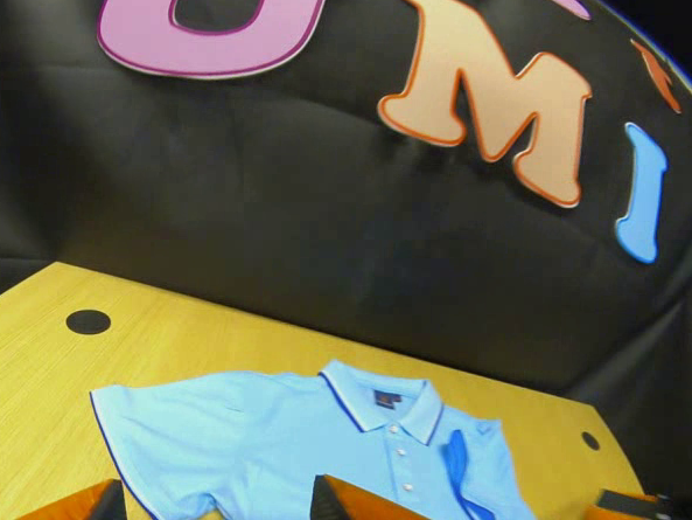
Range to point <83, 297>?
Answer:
roughly 381 mm
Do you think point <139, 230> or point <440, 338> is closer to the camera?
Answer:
point <139, 230>
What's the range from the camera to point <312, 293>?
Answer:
roughly 489 mm
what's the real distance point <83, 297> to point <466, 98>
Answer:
roughly 572 mm
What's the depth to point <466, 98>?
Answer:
roughly 428 mm
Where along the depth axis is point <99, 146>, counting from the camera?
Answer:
roughly 390 mm
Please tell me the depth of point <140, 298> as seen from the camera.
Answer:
roughly 428 mm
